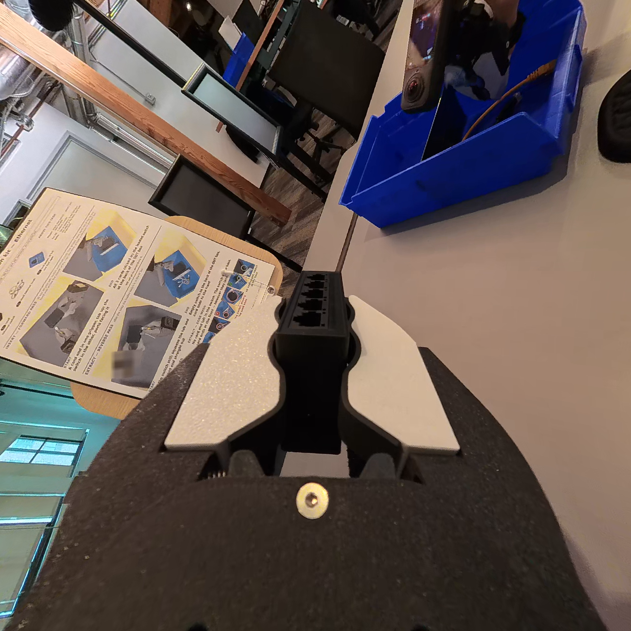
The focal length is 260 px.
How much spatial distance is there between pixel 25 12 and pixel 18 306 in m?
3.67

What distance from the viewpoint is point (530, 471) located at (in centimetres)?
5.9

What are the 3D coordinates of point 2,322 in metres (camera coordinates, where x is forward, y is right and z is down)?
(0.401, -0.474, 0.011)

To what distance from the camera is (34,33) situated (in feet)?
6.60

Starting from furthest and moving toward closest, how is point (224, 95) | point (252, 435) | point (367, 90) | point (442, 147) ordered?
point (367, 90), point (224, 95), point (442, 147), point (252, 435)

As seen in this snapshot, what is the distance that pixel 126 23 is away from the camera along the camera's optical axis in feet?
13.18

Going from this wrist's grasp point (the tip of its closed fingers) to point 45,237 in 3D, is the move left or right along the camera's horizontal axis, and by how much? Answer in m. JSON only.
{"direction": "left", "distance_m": 0.452}

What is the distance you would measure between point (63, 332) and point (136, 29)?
6274mm

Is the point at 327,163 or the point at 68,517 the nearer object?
the point at 68,517

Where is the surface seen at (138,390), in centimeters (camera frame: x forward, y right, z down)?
(40.4, -27.1, 11.5)

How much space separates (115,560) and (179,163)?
3.633ft

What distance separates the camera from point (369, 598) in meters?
0.04

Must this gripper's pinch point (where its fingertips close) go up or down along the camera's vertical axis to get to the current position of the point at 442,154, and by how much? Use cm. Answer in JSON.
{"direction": "up", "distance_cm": 18.8}

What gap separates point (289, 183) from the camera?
12.690 ft

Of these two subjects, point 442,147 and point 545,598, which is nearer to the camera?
point 545,598

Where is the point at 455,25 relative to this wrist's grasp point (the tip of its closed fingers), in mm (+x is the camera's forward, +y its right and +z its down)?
(146, 154, -311)

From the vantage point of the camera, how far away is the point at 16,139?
2817mm

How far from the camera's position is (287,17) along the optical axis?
6.885 feet

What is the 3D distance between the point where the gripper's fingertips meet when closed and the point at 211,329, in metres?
0.35

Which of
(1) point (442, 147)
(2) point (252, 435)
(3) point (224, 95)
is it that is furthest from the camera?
(3) point (224, 95)

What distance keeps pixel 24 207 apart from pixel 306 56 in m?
3.77

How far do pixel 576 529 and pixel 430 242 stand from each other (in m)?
0.35

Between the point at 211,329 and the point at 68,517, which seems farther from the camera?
the point at 211,329

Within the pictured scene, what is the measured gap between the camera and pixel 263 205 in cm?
305.3

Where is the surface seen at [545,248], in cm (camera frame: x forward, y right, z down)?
(28.8, 25.0, -7.3)

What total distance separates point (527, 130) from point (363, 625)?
0.39 m

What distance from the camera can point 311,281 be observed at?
0.430ft
